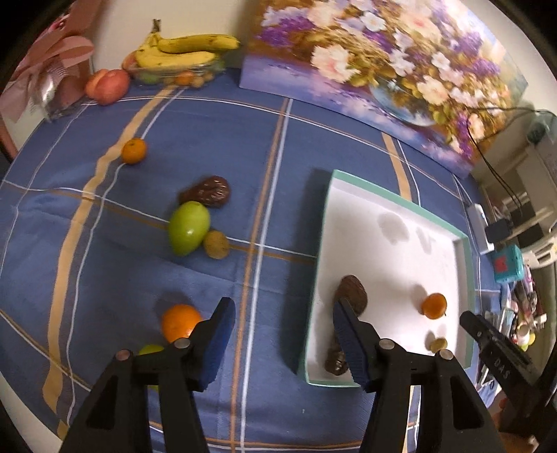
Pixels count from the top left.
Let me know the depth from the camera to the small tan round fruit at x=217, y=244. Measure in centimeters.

18.4 centimeters

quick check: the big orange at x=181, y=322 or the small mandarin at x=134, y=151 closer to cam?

the big orange

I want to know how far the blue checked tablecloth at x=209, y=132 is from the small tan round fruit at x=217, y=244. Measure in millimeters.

168 millimeters

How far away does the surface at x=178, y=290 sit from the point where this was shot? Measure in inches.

7.0 inches

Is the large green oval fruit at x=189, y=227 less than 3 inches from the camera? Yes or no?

no

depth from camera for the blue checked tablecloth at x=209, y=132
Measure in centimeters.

24.7 centimeters

